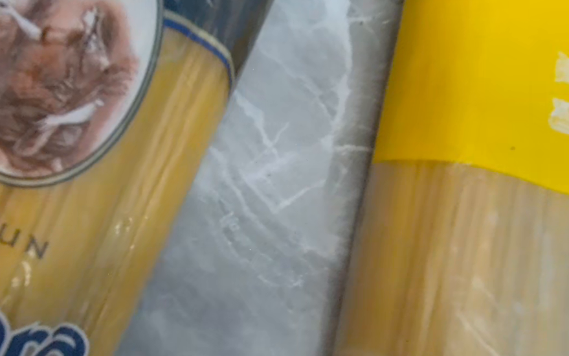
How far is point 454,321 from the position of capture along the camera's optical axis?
126mm

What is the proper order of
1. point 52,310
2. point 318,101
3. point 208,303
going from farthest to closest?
1. point 318,101
2. point 208,303
3. point 52,310

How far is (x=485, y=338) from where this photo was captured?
12.7 centimetres

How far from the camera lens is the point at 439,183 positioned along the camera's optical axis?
133mm

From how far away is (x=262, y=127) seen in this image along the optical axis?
13.6cm

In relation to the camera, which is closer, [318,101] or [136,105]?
[136,105]

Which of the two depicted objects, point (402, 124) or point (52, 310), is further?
point (402, 124)

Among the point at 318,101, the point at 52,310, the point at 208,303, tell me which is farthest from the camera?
the point at 318,101

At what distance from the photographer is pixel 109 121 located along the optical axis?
0.286ft

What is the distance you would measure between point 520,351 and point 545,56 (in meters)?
0.08

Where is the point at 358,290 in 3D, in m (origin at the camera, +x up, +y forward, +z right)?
(-0.033, 0.138, 0.021)

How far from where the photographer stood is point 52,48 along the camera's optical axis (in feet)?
0.27

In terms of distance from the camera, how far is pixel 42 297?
0.08 m

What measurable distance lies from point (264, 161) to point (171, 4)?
0.05 metres

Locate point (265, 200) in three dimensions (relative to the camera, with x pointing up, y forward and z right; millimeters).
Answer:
(-7, 135, -7)

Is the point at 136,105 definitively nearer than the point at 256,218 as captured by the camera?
Yes

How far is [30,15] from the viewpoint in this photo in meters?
0.08

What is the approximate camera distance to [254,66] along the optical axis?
5.36 inches

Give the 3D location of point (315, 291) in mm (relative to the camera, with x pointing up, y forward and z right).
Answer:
(-34, 141, 8)

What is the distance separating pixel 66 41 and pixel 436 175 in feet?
0.34

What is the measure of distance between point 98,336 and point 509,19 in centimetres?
13.9

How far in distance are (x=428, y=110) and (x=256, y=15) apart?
5.7cm
